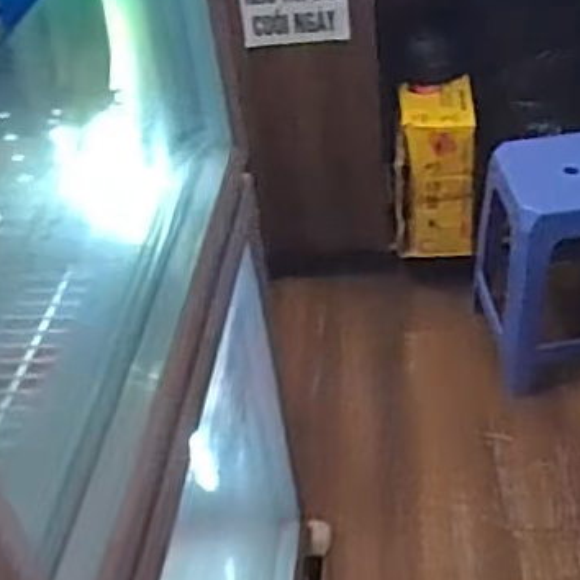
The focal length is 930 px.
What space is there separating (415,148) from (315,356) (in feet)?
1.644

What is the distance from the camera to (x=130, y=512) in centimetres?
58.2

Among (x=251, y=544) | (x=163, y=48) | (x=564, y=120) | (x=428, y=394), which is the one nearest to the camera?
(x=163, y=48)

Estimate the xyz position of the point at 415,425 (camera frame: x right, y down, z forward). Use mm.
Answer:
(246, 263, 1842)

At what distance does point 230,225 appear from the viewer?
838mm

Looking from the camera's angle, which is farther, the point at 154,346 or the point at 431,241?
the point at 431,241

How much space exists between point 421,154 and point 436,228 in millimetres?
168

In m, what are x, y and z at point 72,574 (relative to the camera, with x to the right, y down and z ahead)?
(-0.120, 0.156, 0.528)

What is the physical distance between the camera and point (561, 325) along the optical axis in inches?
76.09

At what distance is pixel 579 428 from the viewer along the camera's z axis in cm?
176.7

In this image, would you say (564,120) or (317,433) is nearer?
(317,433)

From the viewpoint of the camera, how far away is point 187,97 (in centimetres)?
83.4

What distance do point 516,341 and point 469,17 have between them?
2.982 ft

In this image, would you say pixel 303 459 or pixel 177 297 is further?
pixel 303 459

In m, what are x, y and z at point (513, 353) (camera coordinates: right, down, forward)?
(0.430, 0.120, 1.793)

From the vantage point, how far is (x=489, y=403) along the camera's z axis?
1.847 m

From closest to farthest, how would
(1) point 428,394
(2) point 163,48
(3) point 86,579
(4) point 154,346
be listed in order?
(3) point 86,579 → (4) point 154,346 → (2) point 163,48 → (1) point 428,394

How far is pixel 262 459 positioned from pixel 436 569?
0.575 meters

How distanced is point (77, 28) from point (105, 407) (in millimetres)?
325

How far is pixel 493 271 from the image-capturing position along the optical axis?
1.865 m

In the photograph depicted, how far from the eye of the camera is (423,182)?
6.219ft

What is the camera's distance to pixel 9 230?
874mm

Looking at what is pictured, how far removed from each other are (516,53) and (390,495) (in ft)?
3.924
